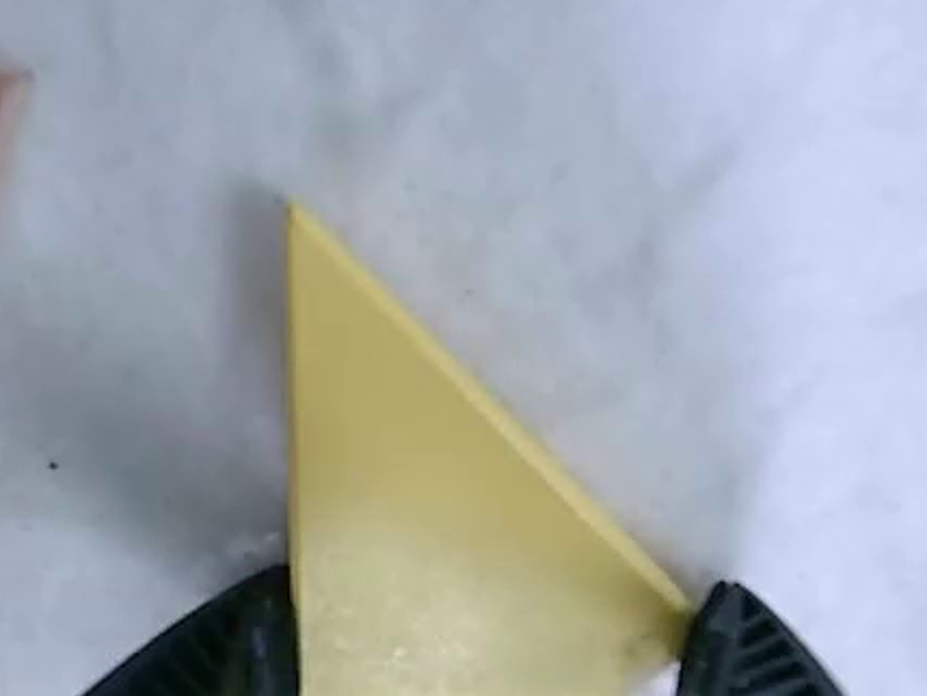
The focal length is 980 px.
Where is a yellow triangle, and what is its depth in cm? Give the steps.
Position in the image: (480, 612)
Endpoints: (292, 568), (651, 560)
Size in pixels = √((651 - 292)² + (568 - 560)²) = 359 px
Real size ≈ 4.4 cm
Depth = focal length × real size / size in pixels = 980 × 4.4 / 359 = 12.0 cm
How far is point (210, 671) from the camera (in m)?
0.106
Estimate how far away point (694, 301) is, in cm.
11.7
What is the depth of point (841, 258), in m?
0.115
